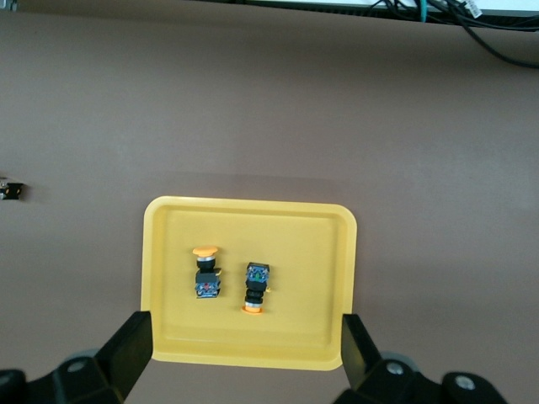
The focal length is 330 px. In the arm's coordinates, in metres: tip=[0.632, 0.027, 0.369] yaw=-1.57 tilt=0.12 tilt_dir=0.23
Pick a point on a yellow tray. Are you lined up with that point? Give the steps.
Yellow tray: at (306, 240)
Where the gripper would land: (269, 240)
Error right in the picture: about 0.060 m
Error up in the picture: about 0.000 m
Picture right, in the arm's axes = (cos(yaw), sin(yaw)) = (cos(-1.57), sin(-1.57)) = (0.001, -1.000)
Picture up, in the arm's axes = (-sin(yaw), cos(yaw)) = (1.000, 0.001)
Move = error right * picture right + error up * picture up = 0.060 * (0.001, -1.000) + 0.000 * (1.000, 0.001) = (0.000, -0.060) m
Target = tip + move = (0.632, 0.027) + (0.000, -0.060) = (0.632, -0.033) m
Length of the move = sqrt(0.000^2 + (-0.060)^2) = 0.060 m
Lined up (within 0.02 m)? 0.060 >= 0.02, so no
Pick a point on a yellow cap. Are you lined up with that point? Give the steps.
Yellow cap: at (205, 252)
Where the gripper would land: (269, 240)
Error right in the picture: about -0.099 m
Error up in the picture: about -0.014 m
Picture right, in the arm's axes = (cos(yaw), sin(yaw)) = (cos(-1.57), sin(-1.57)) = (0.001, -1.000)
Picture up, in the arm's axes = (-sin(yaw), cos(yaw)) = (1.000, 0.001)
Move = error right * picture right + error up * picture up = -0.099 * (0.001, -1.000) + (-0.014) * (1.000, 0.001) = (-0.014, 0.099) m
Target = tip + move = (0.632, 0.027) + (-0.014, 0.099) = (0.618, 0.126) m
Length of the move = sqrt((-0.014)^2 + 0.099^2) = 0.100 m
Lined up (within 0.02 m)? 0.100 >= 0.02, so no
